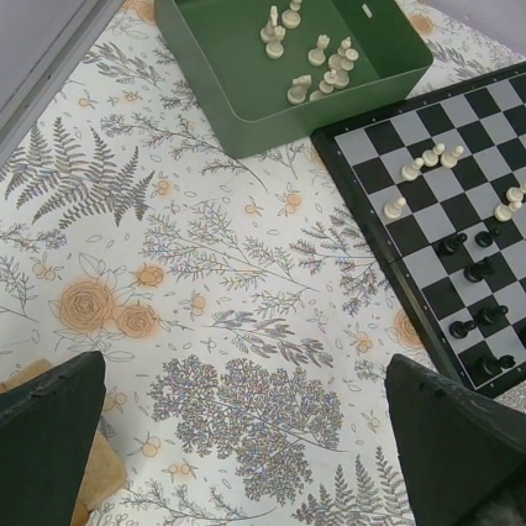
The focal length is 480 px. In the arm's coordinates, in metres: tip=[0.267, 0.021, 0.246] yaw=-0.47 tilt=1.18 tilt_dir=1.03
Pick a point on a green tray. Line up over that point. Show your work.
Green tray: pixel (212, 36)
Going straight down, the gripper lands at: (189, 416)
Error right in the image: about 0.004 m
Error up in the image: about 0.364 m
Image right, in the arm's axes = (cos(yaw), sin(yaw)) = (cos(-0.47), sin(-0.47)) = (0.892, -0.453)
Image up, in the arm's axes = (-sin(yaw), cos(yaw)) = (0.453, 0.892)
Move = error right * image right + error up * image up = 0.004 * (0.892, -0.453) + 0.364 * (0.453, 0.892) = (0.168, 0.323) m
Goal = tip + move = (0.267, 0.021) + (0.168, 0.323) = (0.435, 0.344) m
Distance to move = sqrt(0.168^2 + 0.323^2) = 0.364 m
Lined up before the move (within 0.02 m)? 0.364 >= 0.02, so no
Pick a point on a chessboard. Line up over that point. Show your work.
Chessboard: pixel (500, 296)
Going straight down, the gripper lands at: (189, 416)
Error right in the image: about 0.273 m
Error up in the image: about 0.110 m
Image right, in the arm's axes = (cos(yaw), sin(yaw)) = (cos(-0.47), sin(-0.47)) = (0.892, -0.453)
Image up, in the arm's axes = (-sin(yaw), cos(yaw)) = (0.453, 0.892)
Move = error right * image right + error up * image up = 0.273 * (0.892, -0.453) + 0.110 * (0.453, 0.892) = (0.293, -0.026) m
Goal = tip + move = (0.267, 0.021) + (0.293, -0.026) = (0.560, -0.005) m
Distance to move = sqrt(0.293^2 + (-0.026)^2) = 0.294 m
Lined up before the move (within 0.02 m)? 0.294 >= 0.02, so no
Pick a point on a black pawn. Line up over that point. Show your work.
Black pawn: pixel (459, 327)
Going straight down, the gripper lands at: (189, 416)
Error right in the image: about 0.226 m
Error up in the image: about 0.079 m
Image right, in the arm's axes = (cos(yaw), sin(yaw)) = (cos(-0.47), sin(-0.47)) = (0.892, -0.453)
Image up, in the arm's axes = (-sin(yaw), cos(yaw)) = (0.453, 0.892)
Move = error right * image right + error up * image up = 0.226 * (0.892, -0.453) + 0.079 * (0.453, 0.892) = (0.237, -0.032) m
Goal = tip + move = (0.267, 0.021) + (0.237, -0.032) = (0.504, -0.011) m
Distance to move = sqrt(0.237^2 + (-0.032)^2) = 0.239 m
Lined up before the move (within 0.02 m)? 0.239 >= 0.02, so no
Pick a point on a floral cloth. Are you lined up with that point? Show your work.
Floral cloth: pixel (224, 280)
Going straight down, the gripper lands at: (189, 416)
Error right in the image: about 0.023 m
Error up in the image: about 0.113 m
Image right, in the arm's axes = (cos(yaw), sin(yaw)) = (cos(-0.47), sin(-0.47)) = (0.892, -0.453)
Image up, in the arm's axes = (-sin(yaw), cos(yaw)) = (0.453, 0.892)
Move = error right * image right + error up * image up = 0.023 * (0.892, -0.453) + 0.113 * (0.453, 0.892) = (0.072, 0.090) m
Goal = tip + move = (0.267, 0.021) + (0.072, 0.090) = (0.339, 0.111) m
Distance to move = sqrt(0.072^2 + 0.090^2) = 0.115 m
Lined up (within 0.02 m)? 0.115 >= 0.02, so no
